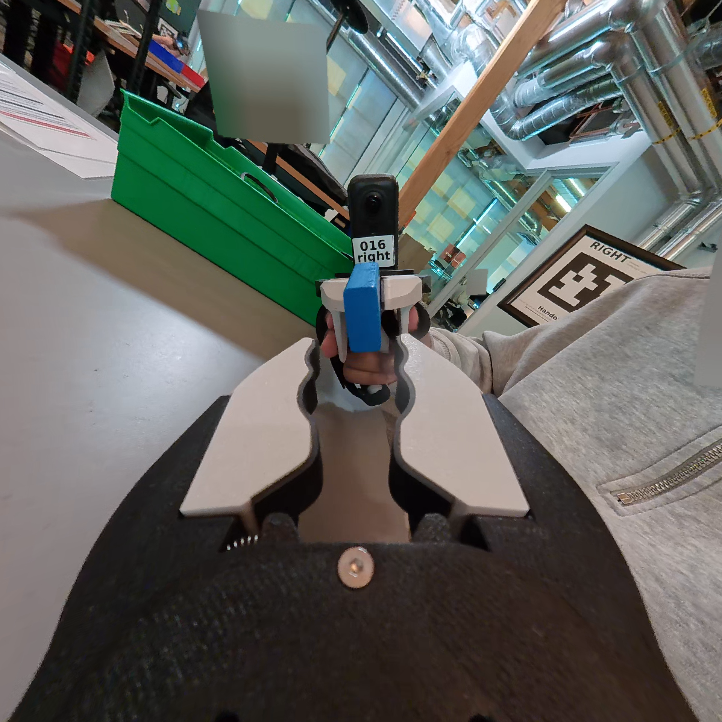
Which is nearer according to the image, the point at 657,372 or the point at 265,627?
the point at 265,627

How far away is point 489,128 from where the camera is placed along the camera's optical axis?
3.516 meters

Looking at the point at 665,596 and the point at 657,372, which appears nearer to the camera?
the point at 665,596

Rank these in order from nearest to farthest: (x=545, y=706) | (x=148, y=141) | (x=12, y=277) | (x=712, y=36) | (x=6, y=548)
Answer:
1. (x=545, y=706)
2. (x=6, y=548)
3. (x=12, y=277)
4. (x=148, y=141)
5. (x=712, y=36)

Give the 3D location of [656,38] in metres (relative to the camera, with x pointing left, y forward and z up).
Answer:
(-1.612, 1.651, 1.760)

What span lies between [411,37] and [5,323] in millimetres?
5629

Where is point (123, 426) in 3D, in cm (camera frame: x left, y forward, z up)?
(12.5, 16.0, -3.5)

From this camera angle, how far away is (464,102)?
92.23 inches

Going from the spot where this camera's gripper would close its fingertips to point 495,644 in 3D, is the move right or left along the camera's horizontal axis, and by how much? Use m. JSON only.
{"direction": "right", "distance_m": 0.020}

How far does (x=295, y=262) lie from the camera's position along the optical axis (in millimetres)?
363

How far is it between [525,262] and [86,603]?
11.035 ft

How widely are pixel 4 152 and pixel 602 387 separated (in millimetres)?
567

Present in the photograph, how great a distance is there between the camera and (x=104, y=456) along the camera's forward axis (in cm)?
14.4

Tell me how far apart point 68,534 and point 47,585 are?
0.67 inches

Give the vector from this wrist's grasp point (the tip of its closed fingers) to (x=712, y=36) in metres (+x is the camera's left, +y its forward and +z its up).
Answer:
(-2.003, 1.579, 1.838)

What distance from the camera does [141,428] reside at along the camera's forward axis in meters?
0.165

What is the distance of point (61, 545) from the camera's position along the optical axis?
114mm

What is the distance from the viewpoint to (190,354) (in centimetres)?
23.1

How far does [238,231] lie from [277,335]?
0.421 ft

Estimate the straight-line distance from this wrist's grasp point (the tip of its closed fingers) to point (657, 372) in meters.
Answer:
0.246

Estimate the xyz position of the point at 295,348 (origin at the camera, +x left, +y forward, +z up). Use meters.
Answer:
(0.025, 0.116, 0.005)

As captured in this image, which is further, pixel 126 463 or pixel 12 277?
pixel 12 277

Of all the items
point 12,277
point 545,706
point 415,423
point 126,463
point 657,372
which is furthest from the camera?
point 657,372

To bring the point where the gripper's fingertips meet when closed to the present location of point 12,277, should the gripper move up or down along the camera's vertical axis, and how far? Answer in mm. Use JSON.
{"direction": "up", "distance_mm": 42}

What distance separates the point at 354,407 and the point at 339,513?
0.420 feet

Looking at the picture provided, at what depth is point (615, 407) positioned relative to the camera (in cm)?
23.8

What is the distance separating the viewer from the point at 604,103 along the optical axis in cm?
282.4
